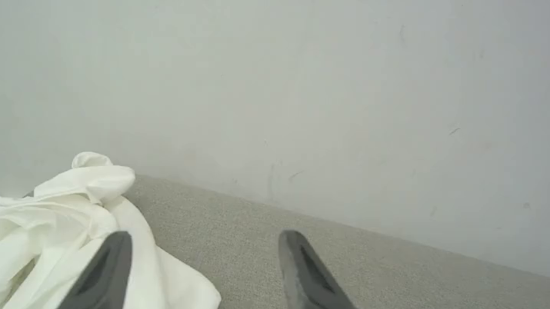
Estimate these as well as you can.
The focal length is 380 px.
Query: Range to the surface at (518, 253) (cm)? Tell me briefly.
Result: From the lens, the surface at (518, 253) is about 66 centimetres away.
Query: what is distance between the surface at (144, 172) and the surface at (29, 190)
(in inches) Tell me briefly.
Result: The distance of the surface at (144, 172) from the surface at (29, 190) is about 11 inches.
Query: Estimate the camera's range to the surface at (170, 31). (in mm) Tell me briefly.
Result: The surface at (170, 31) is at a depth of 585 millimetres.
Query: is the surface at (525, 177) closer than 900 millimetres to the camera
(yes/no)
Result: Yes.
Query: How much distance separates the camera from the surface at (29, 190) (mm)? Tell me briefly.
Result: The surface at (29, 190) lies at roughly 710 millimetres from the camera.
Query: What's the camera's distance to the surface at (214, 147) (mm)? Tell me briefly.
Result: From where the picture was taken, the surface at (214, 147) is about 643 millimetres away.
